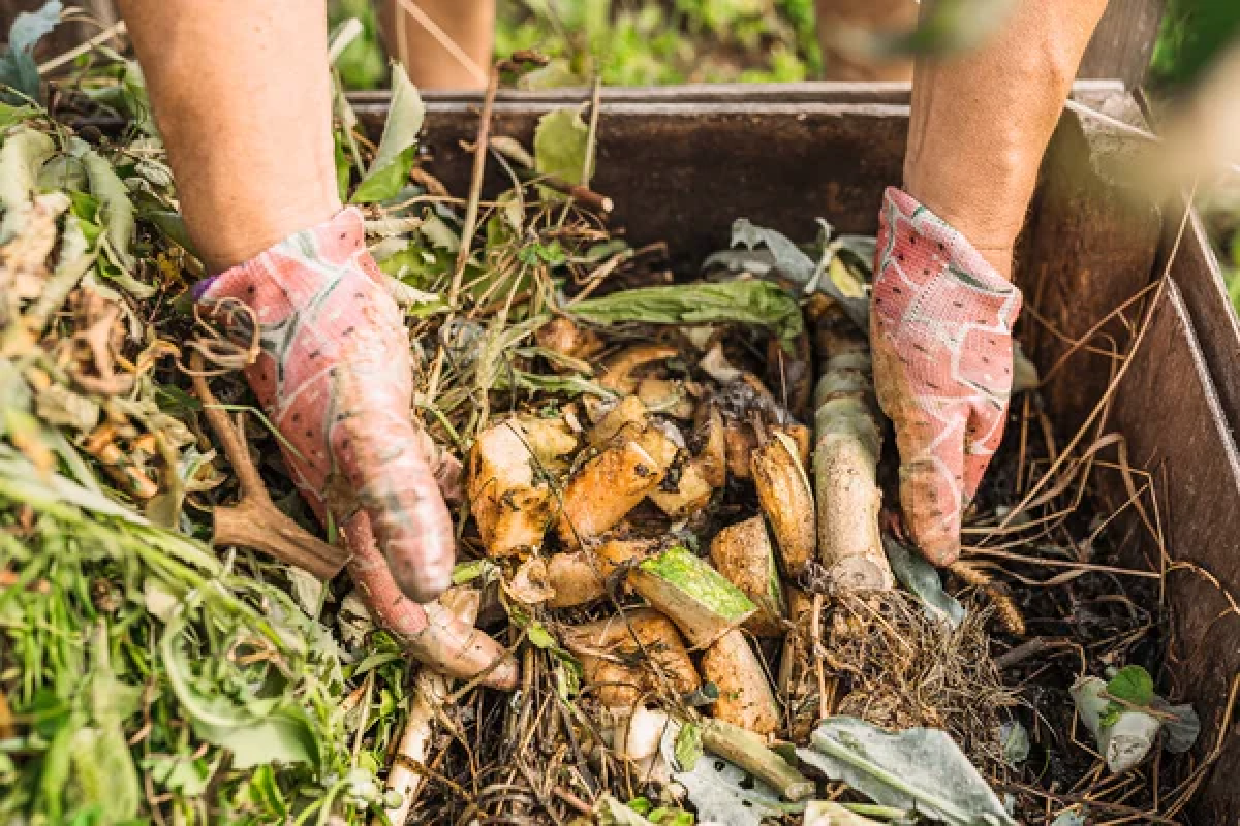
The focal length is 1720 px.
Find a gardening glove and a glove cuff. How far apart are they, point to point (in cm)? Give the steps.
Gardening glove: pixel (344, 391), depth ≈ 83.8 cm
Glove cuff: pixel (290, 265), depth ≈ 86.6 cm
Difference in the image plane ≈ 7.1 cm
Depth difference = 86.6 − 83.8 = 2.8 cm
Total distance = √(difference in the image plane² + depth difference²) = √(7.1² + 2.8²) = 7.6 cm
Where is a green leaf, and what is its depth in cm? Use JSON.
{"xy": [699, 306], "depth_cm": 107.3}
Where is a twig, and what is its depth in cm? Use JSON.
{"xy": [468, 224], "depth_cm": 107.6}
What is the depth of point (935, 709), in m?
0.903
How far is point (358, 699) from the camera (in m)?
0.907
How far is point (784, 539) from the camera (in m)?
0.951
